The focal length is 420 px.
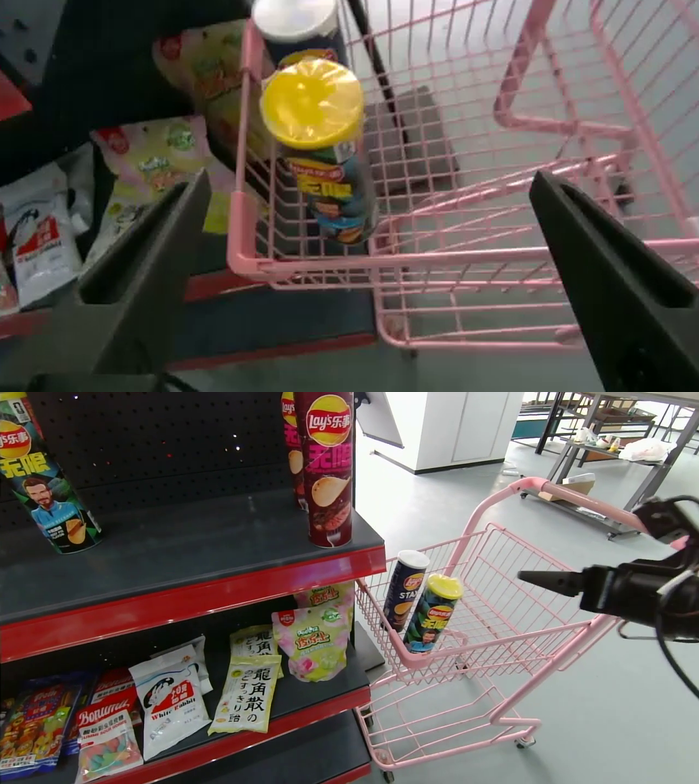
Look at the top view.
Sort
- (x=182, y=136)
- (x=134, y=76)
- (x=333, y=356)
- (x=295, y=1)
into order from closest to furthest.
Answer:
(x=295, y=1) → (x=182, y=136) → (x=134, y=76) → (x=333, y=356)

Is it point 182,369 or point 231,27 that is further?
point 182,369

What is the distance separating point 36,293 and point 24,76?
1.962 feet

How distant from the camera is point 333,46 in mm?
344

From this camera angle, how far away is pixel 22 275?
66.8 centimetres

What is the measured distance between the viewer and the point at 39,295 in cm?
66.3

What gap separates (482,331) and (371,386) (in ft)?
0.917

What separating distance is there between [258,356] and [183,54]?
0.702m

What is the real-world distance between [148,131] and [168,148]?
31 millimetres

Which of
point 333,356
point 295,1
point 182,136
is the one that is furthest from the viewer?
point 333,356

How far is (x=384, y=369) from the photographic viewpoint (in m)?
0.956

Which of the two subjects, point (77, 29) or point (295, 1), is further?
point (77, 29)

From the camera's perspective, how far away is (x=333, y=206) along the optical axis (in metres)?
0.358

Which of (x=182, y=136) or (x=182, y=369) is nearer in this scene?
(x=182, y=136)

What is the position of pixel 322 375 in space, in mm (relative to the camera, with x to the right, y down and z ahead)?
(-67, 427, 988)

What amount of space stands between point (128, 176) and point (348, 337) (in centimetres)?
57.0

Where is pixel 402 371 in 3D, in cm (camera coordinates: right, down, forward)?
(11.8, 39.8, 94.5)

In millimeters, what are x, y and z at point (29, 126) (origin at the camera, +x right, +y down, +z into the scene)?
(-547, -119, 691)

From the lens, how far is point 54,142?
733 millimetres

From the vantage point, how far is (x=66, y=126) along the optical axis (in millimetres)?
702

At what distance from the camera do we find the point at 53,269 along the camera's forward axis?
0.656m

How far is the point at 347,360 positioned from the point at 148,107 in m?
0.700

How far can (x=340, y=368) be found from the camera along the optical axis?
0.982m
